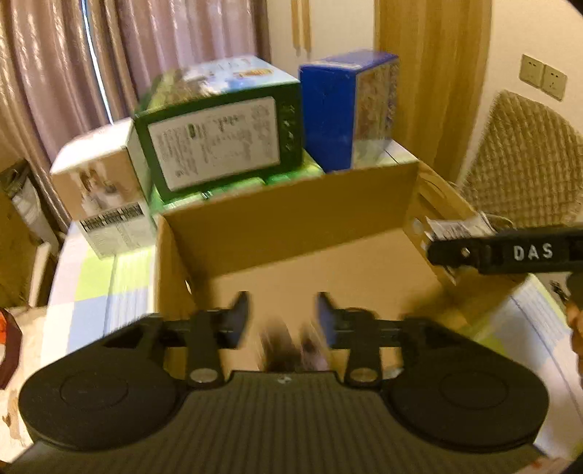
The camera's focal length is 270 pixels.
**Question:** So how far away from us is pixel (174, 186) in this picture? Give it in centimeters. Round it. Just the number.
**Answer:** 33

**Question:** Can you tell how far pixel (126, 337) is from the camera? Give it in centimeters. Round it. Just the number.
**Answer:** 8

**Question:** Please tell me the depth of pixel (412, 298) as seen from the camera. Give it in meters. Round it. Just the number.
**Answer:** 0.33

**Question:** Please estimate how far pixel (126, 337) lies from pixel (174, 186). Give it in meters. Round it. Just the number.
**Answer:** 0.29

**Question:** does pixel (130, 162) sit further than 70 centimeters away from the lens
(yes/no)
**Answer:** No

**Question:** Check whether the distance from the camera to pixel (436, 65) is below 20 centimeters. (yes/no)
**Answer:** No

